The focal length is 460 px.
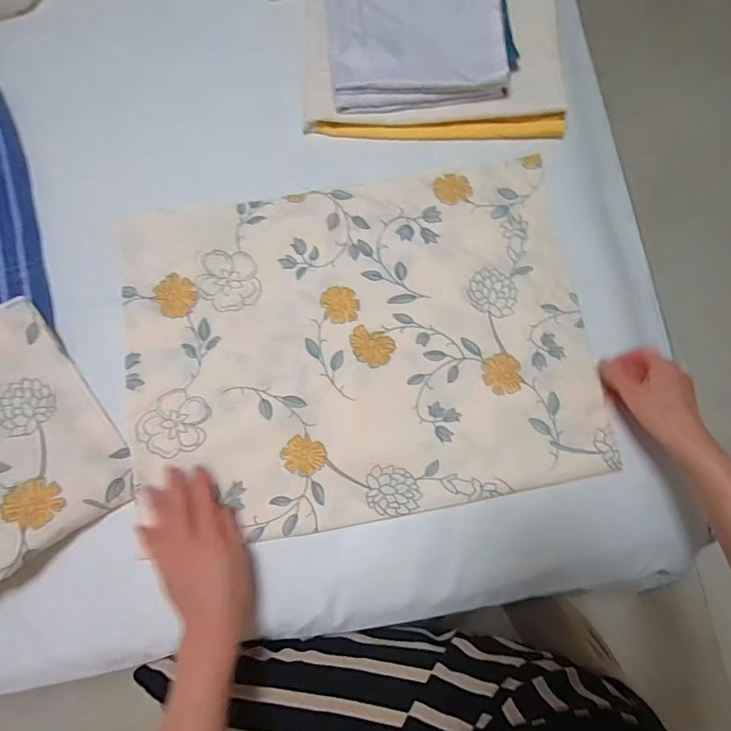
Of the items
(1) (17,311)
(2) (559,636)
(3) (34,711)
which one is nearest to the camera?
(1) (17,311)

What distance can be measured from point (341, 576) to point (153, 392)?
0.305m

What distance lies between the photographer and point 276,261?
59.6 centimetres

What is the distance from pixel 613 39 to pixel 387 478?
2.012 m

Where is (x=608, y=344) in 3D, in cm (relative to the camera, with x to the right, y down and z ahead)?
(30.8, -2.7, 57.1)

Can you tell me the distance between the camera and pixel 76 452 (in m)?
0.543

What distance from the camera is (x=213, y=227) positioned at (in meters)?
0.599

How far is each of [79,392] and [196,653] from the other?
326mm

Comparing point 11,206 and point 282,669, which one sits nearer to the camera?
point 282,669

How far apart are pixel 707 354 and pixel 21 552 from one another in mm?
1571

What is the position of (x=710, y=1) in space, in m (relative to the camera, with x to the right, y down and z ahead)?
(1.234, -1.300, 1.575)

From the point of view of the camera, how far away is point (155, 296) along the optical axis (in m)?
0.588

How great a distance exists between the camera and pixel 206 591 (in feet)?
1.486

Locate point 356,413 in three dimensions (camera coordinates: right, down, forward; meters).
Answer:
(-0.010, 0.057, 0.552)

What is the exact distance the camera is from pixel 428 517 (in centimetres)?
51.5

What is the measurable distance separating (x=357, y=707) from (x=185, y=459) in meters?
0.317

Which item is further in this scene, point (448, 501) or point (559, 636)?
point (559, 636)

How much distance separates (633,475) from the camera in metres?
0.525

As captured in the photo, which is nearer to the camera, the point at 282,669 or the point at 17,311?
the point at 282,669

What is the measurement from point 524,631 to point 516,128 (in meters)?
0.723

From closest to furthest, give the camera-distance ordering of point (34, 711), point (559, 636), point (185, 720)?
point (185, 720), point (559, 636), point (34, 711)

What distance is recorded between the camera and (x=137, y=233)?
593 millimetres

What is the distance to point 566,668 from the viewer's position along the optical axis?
47.4 centimetres
